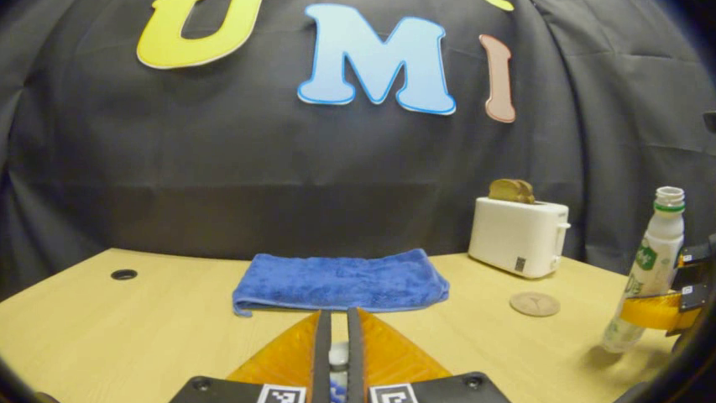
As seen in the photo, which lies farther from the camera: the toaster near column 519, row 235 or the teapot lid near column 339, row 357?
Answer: Farther: the toaster
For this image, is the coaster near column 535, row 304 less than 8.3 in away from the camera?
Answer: no
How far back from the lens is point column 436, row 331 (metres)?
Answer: The camera is 0.326 m from point column 436, row 331.
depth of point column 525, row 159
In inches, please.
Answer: Somewhere near 28.9 in.
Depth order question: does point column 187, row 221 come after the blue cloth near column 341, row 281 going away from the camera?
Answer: yes
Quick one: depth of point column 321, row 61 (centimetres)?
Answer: Estimated at 53.2 cm.
